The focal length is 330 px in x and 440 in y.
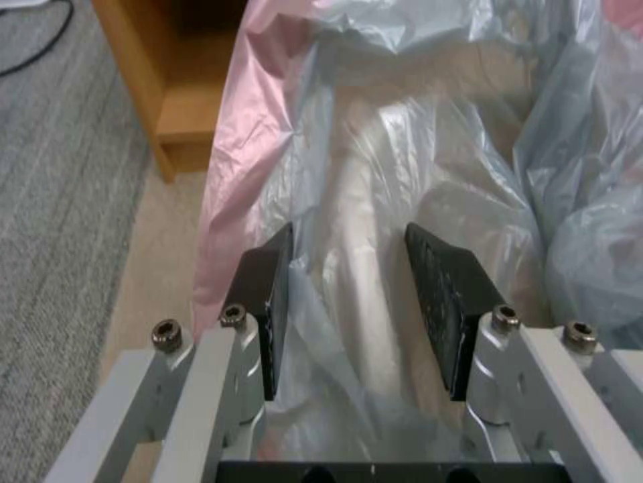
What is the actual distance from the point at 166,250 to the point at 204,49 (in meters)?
0.257

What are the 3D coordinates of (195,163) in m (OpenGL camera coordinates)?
(-0.187, 0.087, -0.483)

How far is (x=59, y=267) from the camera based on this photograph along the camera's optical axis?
42.2 cm

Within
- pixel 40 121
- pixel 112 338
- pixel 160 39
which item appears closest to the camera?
pixel 112 338

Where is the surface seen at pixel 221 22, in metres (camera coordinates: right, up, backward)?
(-0.173, 0.284, -0.559)

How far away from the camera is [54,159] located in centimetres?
51.0

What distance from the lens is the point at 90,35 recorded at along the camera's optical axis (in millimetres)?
664

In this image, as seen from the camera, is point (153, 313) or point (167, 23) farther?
point (167, 23)

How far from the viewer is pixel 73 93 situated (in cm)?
58.3

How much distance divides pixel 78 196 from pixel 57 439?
265 millimetres

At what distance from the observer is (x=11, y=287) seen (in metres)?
0.409

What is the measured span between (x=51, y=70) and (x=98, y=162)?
239 millimetres

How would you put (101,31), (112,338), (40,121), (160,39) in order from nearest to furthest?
(112,338)
(160,39)
(40,121)
(101,31)

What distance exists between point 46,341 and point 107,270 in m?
0.086

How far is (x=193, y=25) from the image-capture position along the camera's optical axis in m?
0.553

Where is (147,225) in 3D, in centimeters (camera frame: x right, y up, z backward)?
(-24.3, 1.8, -45.4)

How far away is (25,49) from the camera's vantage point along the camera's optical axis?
0.638 m

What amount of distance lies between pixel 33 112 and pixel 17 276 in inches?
10.52

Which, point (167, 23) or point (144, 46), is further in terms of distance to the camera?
point (167, 23)

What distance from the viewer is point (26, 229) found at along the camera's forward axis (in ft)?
1.476

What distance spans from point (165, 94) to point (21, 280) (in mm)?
258

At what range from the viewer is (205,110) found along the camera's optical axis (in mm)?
457

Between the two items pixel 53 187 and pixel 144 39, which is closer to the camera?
pixel 144 39
